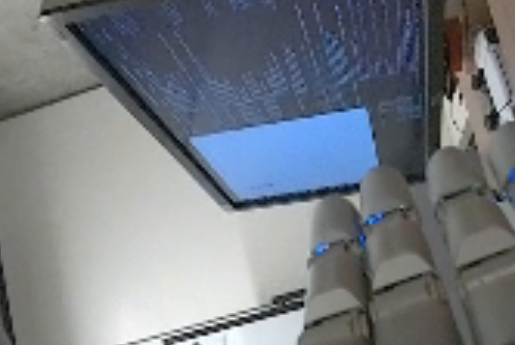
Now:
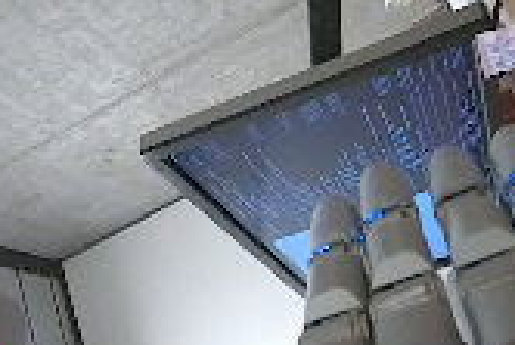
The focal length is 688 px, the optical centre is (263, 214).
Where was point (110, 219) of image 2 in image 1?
[35, 90]
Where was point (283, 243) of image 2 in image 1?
[200, 142]
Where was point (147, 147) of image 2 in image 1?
[51, 7]
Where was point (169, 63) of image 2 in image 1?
out of view
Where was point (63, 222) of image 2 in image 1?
out of view
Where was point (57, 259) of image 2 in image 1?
out of view
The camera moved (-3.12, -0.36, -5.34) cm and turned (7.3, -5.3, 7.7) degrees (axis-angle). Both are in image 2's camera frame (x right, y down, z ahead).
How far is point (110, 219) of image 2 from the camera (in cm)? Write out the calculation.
Match in image 1: (35, 90)
Lens distortion: small, but non-square pixels can throw off triangulation
Depth ≈ 253.2 cm
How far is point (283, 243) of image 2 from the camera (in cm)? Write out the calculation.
Match in image 1: (200, 142)
Lens distortion: small, but non-square pixels can throw off triangulation
Depth ≈ 95.0 cm
